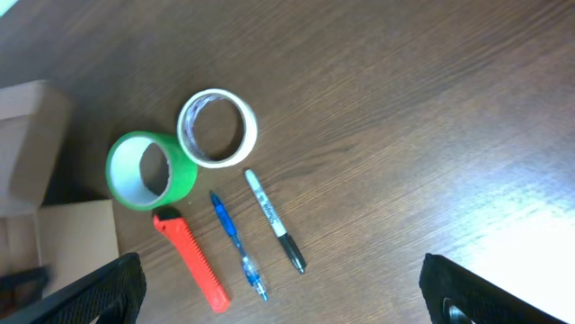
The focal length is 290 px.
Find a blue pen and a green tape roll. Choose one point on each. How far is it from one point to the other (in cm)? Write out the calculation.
Blue pen: at (248, 265), depth ≈ 35.4 cm
Green tape roll: at (132, 193), depth ≈ 34.9 cm
Gap in the image plane ≈ 16.4 cm
Depth gap = 35.4 − 34.9 = 0.5 cm
Total distance = √(gap in the image plane² + depth gap²) = √(16.4² + 0.5²) = 16.4 cm
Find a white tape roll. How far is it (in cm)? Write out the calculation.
Pixel: (212, 94)
Edge pixels: (177, 128), (256, 128)
Size in pixels = 256 − 177 = 79 px
Real size ≈ 9.4 cm
Depth = focal length × real size ÷ size in pixels = 290 × 9.4 ÷ 79 = 34.5 cm
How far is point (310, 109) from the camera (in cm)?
33.7
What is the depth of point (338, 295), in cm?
33.8
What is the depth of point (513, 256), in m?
0.302
